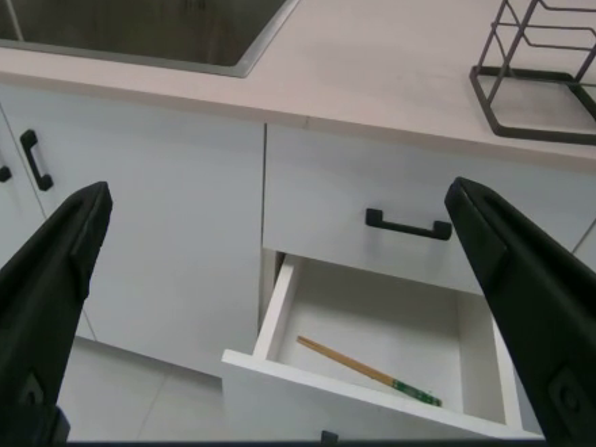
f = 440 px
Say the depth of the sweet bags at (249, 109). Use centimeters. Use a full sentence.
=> I'd need a view that shows the sweet bags, and this one doesn't.
